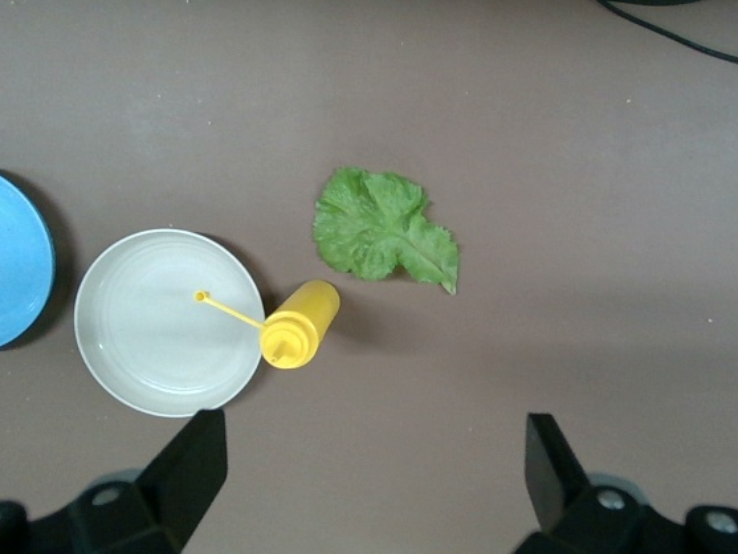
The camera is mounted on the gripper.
Would the green lettuce leaf make it through a 60 millimetres-wide passage?
no
How far does the camera sit from the green lettuce leaf in mm? A rough figure will do. Number only.
534
the depth at the blue plate in mm? A rough figure will do. Number only.
531
